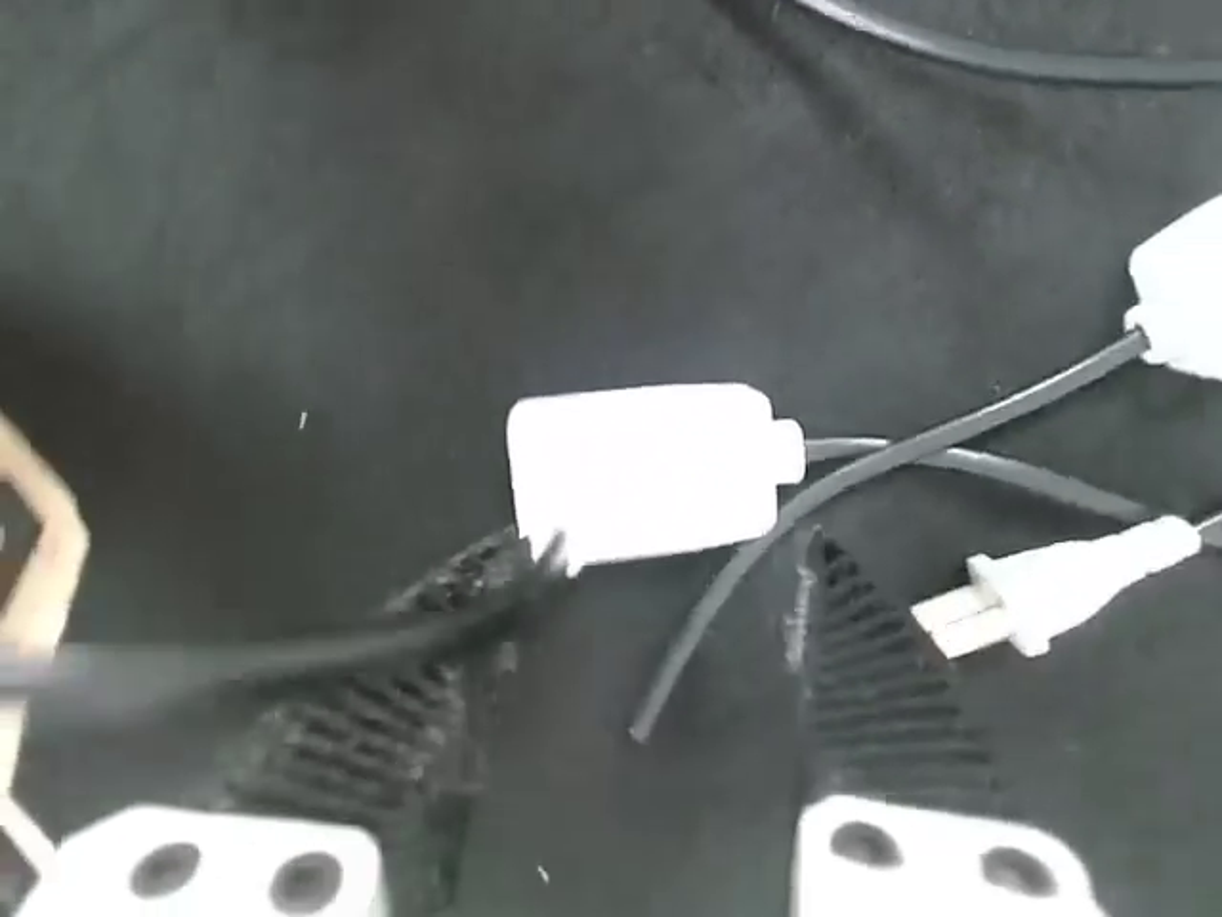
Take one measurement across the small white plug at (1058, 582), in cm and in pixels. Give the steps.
True size ~ 1.7 cm
Opposite edges: (1050, 544), (1068, 628)
Size in the image = sqrt((1068 - 1050)**2 + (628 - 544)**2) = 86 px
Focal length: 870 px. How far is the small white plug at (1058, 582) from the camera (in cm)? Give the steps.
Distance = focal length * true size / size in the image = 870 * 1.7 / 86 = 17.2 cm
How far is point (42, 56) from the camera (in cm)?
16.2
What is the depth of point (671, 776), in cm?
19.0
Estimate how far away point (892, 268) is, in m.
0.175
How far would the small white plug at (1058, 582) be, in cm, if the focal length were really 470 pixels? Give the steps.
Distance = focal length * true size / size in the image = 470 * 1.7 / 86 = 9.3 cm
